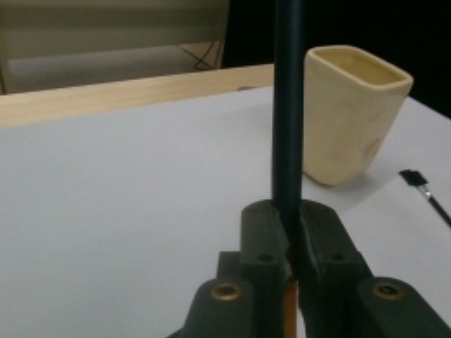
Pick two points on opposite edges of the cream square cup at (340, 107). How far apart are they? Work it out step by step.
True span ≈ 13.5 cm
Endpoints: (307, 174), (368, 52)
Apparent span = √((368 - 307)² + (174 - 52)²) = 136 px
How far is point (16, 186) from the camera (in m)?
0.284
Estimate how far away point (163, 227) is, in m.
0.287
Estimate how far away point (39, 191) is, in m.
0.285
